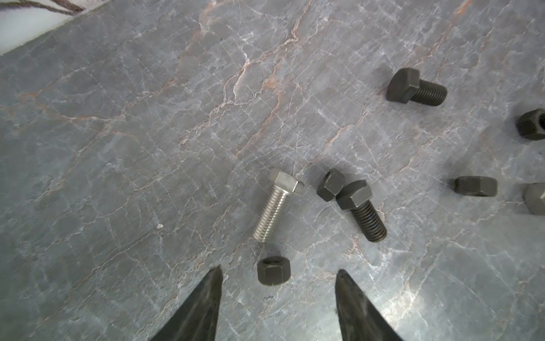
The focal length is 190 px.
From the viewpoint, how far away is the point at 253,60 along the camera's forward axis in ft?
0.557

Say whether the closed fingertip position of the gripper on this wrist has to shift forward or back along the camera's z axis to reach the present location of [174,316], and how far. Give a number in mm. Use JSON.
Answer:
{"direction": "back", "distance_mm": 30}

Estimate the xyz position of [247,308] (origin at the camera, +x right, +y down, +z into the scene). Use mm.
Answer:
(-23, 97, 141)

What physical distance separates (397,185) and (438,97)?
0.073 m

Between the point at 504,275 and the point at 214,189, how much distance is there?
23.5 centimetres

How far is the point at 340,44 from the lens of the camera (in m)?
0.173

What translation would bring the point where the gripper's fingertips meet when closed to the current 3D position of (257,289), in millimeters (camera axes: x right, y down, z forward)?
(-16, 34, 49)

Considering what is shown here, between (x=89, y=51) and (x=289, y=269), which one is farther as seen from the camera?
(x=89, y=51)

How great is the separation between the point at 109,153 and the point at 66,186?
4.0 centimetres

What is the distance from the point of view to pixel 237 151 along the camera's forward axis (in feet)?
0.518

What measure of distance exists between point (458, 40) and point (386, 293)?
0.219 meters

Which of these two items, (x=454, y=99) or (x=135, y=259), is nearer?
(x=135, y=259)

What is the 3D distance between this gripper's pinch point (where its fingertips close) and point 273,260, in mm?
42

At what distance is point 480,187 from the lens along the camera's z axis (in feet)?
0.446

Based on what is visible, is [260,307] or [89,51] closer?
[260,307]

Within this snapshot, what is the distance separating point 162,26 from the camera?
6.85 inches

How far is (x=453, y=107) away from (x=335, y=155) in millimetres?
112

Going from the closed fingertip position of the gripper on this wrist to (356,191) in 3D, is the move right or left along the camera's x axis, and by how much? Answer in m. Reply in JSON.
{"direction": "right", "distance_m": 0.053}

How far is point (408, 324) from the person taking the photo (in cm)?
14.1

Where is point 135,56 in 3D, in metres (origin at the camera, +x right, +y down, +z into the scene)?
(-0.128, -0.093, 0.170)

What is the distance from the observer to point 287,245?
14.8 cm

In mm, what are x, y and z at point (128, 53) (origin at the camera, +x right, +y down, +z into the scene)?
(-135, -96, 170)

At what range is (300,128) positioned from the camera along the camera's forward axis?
0.529 feet

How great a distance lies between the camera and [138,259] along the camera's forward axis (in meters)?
0.145

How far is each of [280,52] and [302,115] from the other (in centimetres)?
5.9
